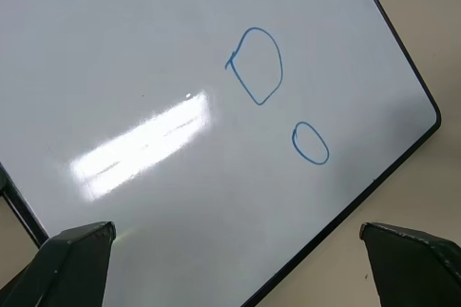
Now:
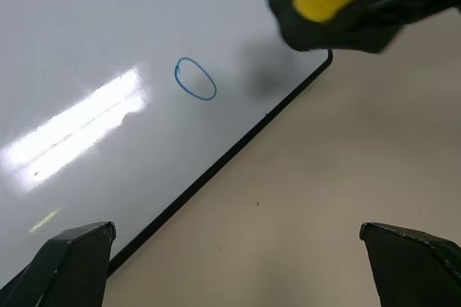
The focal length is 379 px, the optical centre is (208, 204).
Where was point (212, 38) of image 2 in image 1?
[328, 102]
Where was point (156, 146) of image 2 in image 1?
[271, 210]
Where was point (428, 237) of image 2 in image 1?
on the gripper
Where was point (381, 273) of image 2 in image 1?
on the gripper
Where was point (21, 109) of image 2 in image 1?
[159, 171]
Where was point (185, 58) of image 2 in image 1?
[303, 122]
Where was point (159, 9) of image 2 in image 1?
[282, 74]
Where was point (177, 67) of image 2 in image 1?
[294, 131]
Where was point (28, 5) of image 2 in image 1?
[172, 72]
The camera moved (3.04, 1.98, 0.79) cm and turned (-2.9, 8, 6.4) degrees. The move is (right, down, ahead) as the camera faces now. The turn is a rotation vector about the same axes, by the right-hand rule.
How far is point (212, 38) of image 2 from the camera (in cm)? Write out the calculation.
In image 1: (328, 102)
Lens distortion: small
Corrected for the turn = (328, 102) rotated by (2.9, -8, -6.4) degrees = (261, 75)
Parallax in x = 261 - 212 = 49 px
Pixels from centre = 261 - 208 = 53 px
Depth = (focal length * move right - pixels from centre * move ahead) / parallax = (379 * 3.04 - 53 * 0.79) / 49 = (1152.16 - 41.87) / 49 = 1110.29 / 49 = 22.7 cm
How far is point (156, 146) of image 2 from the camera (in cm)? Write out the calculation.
In image 1: (271, 210)
Lens distortion: small
Corrected for the turn = (271, 210) rotated by (2.9, -8, -6.4) degrees = (217, 187)
Parallax in x = 217 - 156 = 61 px
Pixels from centre = 217 - 208 = 9 px
Depth = (focal length * move right - pixels from centre * move ahead) / parallax = (379 * 3.04 - 9 * 0.79) / 61 = (1152.16 - 7.11) / 61 = 1145.05 / 61 = 18.8 cm
